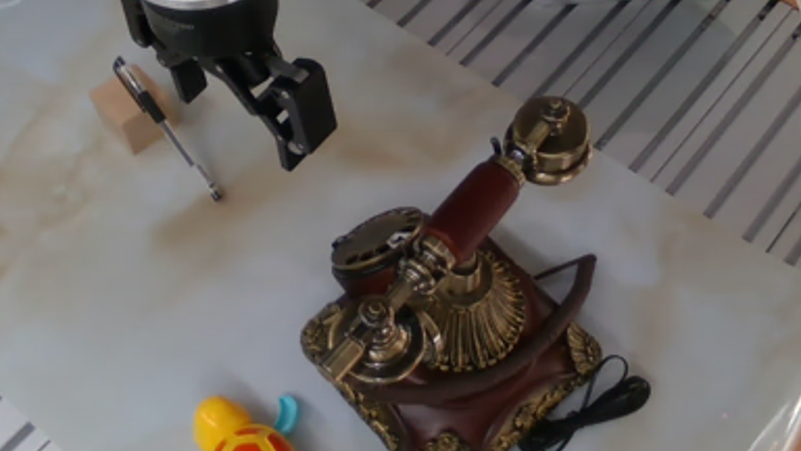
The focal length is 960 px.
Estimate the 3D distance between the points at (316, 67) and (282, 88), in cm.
2.3
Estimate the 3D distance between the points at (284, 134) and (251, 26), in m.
0.08
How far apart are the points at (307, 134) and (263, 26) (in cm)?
6.9
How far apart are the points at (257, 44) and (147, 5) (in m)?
0.06
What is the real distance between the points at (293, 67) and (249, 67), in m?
0.03
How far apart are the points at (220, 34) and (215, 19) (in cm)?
1.2
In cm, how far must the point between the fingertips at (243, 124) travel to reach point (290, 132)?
7.3
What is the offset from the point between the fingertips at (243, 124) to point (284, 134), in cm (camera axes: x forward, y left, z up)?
-6.3, -3.7, -1.2
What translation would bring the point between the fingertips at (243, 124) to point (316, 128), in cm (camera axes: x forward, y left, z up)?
-6.8, -5.6, -0.9
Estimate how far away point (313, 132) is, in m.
0.58
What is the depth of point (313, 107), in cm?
55.8
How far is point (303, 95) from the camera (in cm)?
54.4
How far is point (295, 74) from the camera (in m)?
0.54
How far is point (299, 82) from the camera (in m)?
0.54
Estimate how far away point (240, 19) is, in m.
0.51
